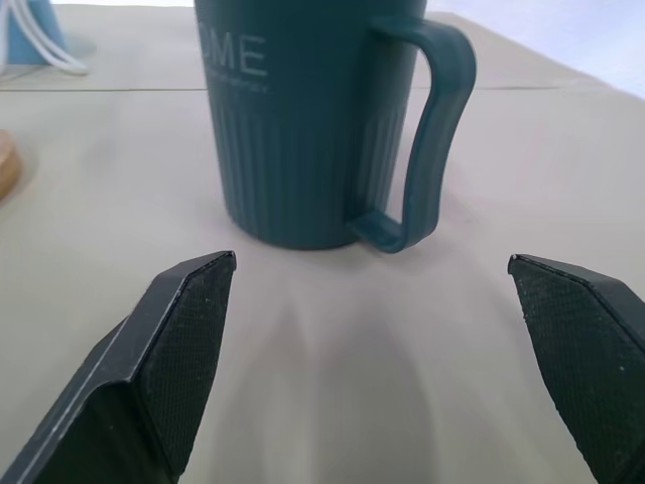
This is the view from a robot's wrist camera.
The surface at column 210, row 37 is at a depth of 4.9 inches.
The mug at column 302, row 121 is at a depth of 5.1 inches.
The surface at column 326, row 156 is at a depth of 5.4 inches.
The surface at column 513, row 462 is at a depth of 4.0 inches.
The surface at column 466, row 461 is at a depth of 4.0 inches.
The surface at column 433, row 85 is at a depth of 4.4 inches.
